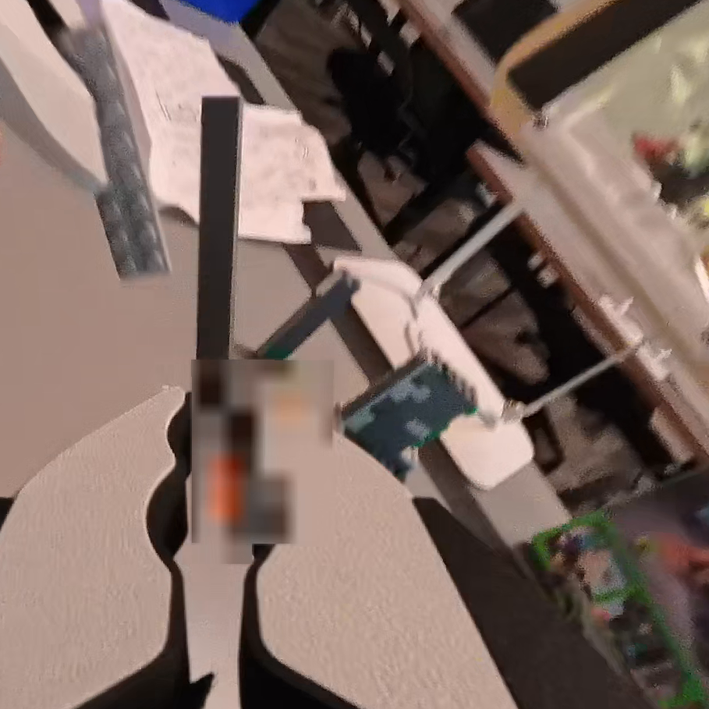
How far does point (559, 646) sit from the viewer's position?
76 millimetres

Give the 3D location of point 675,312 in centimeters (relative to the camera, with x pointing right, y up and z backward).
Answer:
(19.9, 2.1, -47.5)

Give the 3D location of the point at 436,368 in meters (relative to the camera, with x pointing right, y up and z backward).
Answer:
(0.041, -0.011, -0.374)

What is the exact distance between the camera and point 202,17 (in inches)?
27.25

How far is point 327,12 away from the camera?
5243 millimetres

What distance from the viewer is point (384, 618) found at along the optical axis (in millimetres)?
75

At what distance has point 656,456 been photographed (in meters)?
1.65

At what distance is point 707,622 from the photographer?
43.2 cm

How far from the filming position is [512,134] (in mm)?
539

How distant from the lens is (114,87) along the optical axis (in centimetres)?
16.2

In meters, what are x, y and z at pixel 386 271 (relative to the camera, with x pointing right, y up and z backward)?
(0.021, 0.073, -0.626)

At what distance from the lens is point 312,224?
57.7cm
